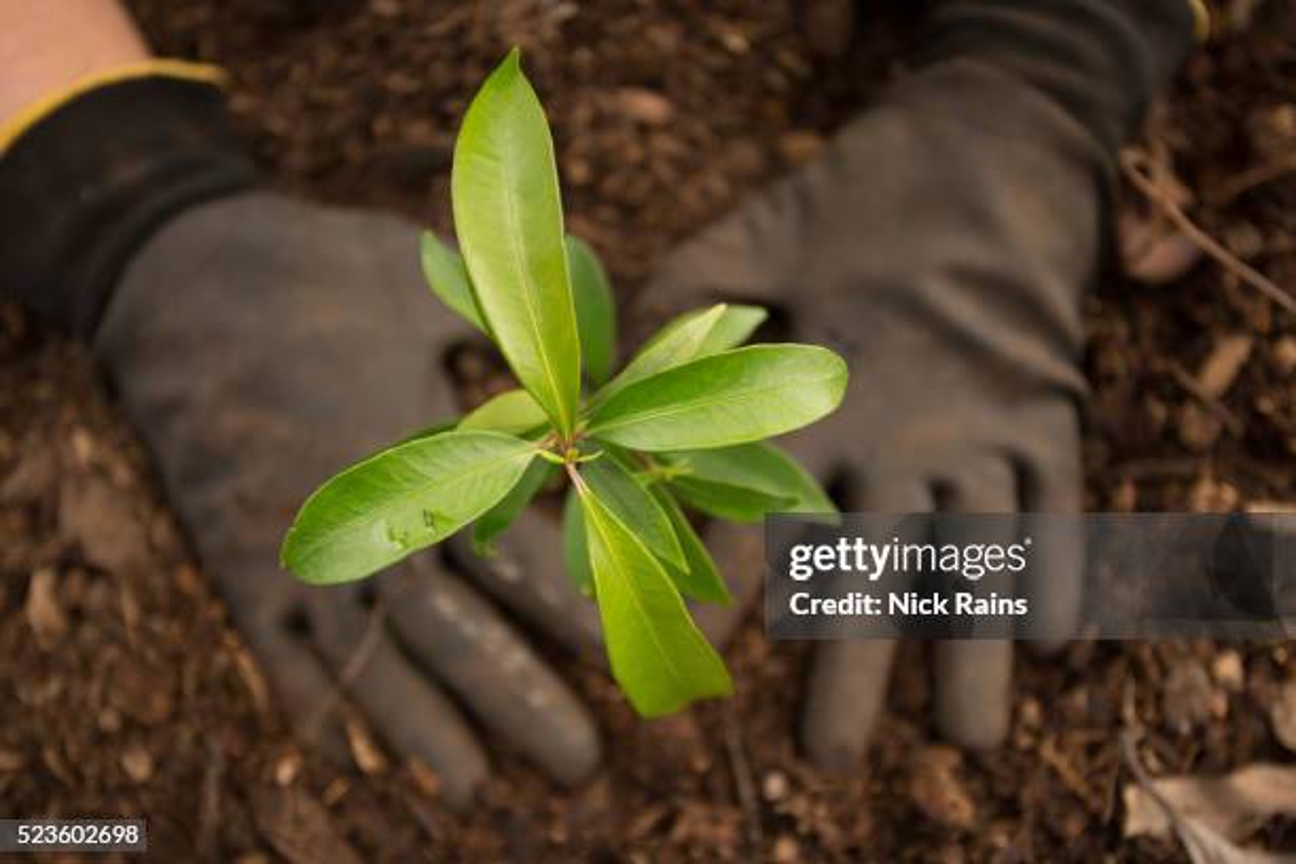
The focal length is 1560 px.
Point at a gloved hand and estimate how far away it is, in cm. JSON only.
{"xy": [303, 405], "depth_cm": 51.8}
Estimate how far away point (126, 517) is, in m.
0.54
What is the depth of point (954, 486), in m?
0.52
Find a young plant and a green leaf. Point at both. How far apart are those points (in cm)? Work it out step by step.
Young plant: at (581, 418), depth ≈ 36.6 cm
Green leaf: at (519, 240), depth ≈ 34.7 cm
Difference in the image plane ≈ 4.1 cm
Depth difference = 36.6 − 34.7 = 1.9 cm
Distance = √(difference in the image plane² + depth difference²) = √(4.1² + 1.9²) = 4.5 cm
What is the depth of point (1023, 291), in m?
0.52
